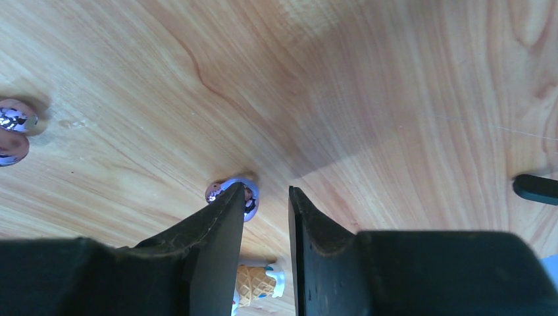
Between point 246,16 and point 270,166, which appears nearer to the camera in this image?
point 246,16

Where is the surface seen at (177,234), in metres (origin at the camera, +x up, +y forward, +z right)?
(-0.023, 0.081, -0.029)

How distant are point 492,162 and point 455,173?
0.020 meters

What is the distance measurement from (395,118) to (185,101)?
0.095 metres

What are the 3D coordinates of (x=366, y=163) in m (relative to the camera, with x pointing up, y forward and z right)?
(-0.004, 0.155, 0.050)

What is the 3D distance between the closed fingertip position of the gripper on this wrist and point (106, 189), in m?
0.087

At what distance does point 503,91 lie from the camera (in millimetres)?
125

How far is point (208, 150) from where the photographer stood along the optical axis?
0.452ft

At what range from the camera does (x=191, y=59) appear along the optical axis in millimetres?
103

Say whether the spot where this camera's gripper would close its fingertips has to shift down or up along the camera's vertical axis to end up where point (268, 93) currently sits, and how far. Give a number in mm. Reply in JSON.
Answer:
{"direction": "up", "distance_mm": 44}

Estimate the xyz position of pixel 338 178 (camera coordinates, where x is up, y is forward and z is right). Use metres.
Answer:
(-0.013, 0.163, 0.036)

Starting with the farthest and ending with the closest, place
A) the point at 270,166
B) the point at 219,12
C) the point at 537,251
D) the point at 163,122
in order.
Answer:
the point at 537,251
the point at 270,166
the point at 163,122
the point at 219,12

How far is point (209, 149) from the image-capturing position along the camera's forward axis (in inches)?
5.39

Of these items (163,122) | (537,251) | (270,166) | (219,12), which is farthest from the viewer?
(537,251)

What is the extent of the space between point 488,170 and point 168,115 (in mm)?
183

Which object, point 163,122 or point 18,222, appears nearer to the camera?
point 163,122

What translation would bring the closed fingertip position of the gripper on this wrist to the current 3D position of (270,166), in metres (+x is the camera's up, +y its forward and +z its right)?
(0.012, 0.001, 0.003)

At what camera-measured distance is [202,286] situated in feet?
0.234

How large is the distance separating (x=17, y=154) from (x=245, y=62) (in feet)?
0.331

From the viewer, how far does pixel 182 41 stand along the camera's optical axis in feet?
0.320

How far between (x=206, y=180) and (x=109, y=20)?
88 millimetres

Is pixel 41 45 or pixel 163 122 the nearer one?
pixel 41 45

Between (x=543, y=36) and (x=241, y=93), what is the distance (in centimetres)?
11.8

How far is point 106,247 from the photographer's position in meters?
0.038

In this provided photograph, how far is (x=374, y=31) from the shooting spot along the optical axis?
0.100 meters

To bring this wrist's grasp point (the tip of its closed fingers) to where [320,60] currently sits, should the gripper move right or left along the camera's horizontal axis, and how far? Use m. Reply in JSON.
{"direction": "right", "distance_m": 0.023}

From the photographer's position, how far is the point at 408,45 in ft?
0.346
